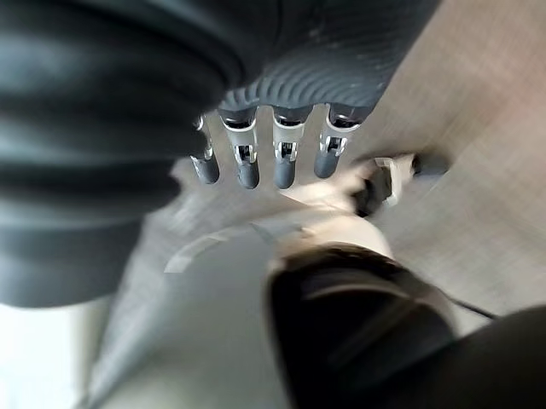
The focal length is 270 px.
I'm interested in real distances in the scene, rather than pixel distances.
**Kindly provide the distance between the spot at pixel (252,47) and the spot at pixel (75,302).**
~9.3 cm

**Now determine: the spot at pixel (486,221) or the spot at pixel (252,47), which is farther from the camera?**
the spot at pixel (486,221)

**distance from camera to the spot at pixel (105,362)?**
~14.1 cm

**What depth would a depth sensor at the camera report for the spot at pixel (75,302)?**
~8.8 cm

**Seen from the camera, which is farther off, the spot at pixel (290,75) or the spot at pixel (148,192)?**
the spot at pixel (290,75)

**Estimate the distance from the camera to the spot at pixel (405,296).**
~14.9 cm

